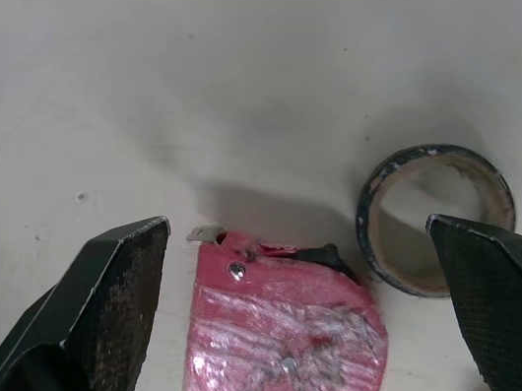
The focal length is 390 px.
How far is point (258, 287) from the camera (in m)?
0.104
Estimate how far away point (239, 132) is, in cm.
11.5
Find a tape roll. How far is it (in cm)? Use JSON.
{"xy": [376, 248], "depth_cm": 11.1}
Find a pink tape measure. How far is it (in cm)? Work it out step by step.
Pixel: (285, 329)
Edge pixels: (189, 328), (387, 354)
Apparent span = √((387 - 189)² + (354 - 328)²) = 200 px
Real span ≈ 5.3 cm
Depth = focal length × real span / apparent span = 390 × 5.3 / 200 = 10.3 cm
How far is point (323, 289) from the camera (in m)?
0.104
